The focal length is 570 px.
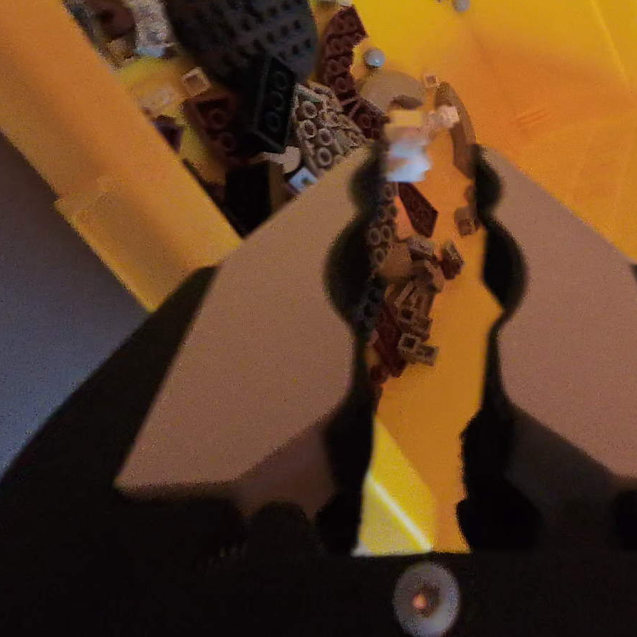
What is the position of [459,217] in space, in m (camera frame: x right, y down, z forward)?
(0.074, -0.053, 0.288)

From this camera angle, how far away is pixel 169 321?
0.09 meters

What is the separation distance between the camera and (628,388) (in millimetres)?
71

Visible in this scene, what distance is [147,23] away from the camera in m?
0.18

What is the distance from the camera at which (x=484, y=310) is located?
24.9cm

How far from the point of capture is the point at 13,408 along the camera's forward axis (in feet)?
0.53

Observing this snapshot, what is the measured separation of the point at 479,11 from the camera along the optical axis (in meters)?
0.32

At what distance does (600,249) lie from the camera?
0.09 meters

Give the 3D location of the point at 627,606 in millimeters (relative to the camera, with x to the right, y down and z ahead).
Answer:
(27, 24, 51)

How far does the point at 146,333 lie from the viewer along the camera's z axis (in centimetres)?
9.1

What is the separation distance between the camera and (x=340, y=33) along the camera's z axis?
23.2 centimetres
